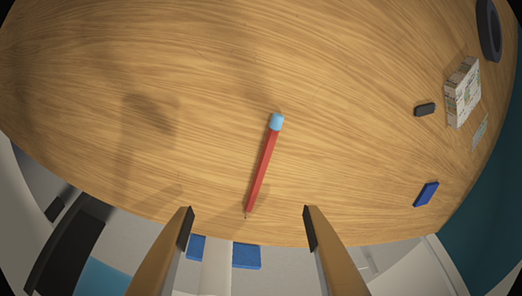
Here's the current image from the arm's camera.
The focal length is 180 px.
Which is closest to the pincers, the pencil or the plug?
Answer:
The pencil
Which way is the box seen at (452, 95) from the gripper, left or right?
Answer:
Right
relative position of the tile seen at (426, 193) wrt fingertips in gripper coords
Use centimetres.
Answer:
29.1cm to the right, 7.4cm down and 5.5cm forward
